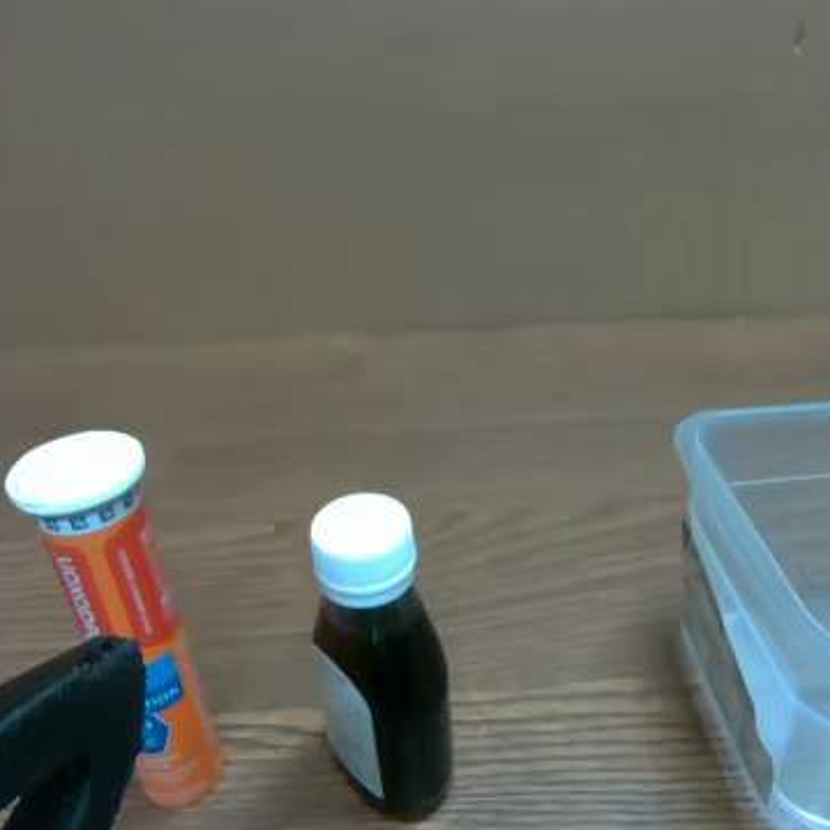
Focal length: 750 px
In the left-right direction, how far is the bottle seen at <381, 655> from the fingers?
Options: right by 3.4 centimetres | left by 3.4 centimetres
left by 3.4 centimetres
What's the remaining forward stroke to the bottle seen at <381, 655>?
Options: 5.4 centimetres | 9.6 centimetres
9.6 centimetres
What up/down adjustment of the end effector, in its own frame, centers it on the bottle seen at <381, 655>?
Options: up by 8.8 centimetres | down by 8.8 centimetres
down by 8.8 centimetres
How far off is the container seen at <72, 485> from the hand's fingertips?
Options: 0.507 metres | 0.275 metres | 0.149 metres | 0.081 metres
0.149 metres
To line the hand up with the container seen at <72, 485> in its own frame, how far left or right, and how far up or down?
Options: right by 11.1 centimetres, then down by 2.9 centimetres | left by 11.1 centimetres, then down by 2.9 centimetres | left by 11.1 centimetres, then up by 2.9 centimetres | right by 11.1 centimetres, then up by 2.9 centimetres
left by 11.1 centimetres, then down by 2.9 centimetres
